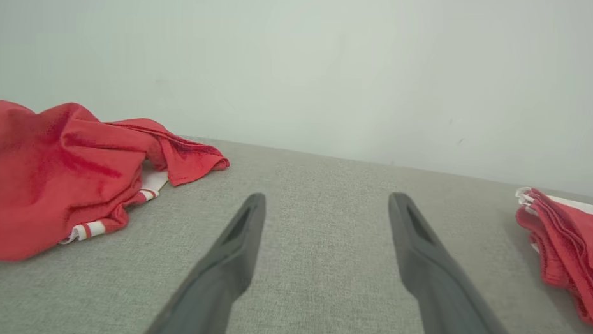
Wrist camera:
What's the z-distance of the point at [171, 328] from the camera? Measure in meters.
I'd say 0.060 meters.
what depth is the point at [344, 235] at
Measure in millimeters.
It's about 276 millimeters away.
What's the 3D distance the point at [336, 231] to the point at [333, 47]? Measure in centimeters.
Just about 38.6 centimeters.
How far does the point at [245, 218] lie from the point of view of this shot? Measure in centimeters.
I'd say 9.3 centimeters.
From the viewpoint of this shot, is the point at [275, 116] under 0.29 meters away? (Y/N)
N
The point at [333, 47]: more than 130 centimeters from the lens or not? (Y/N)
N
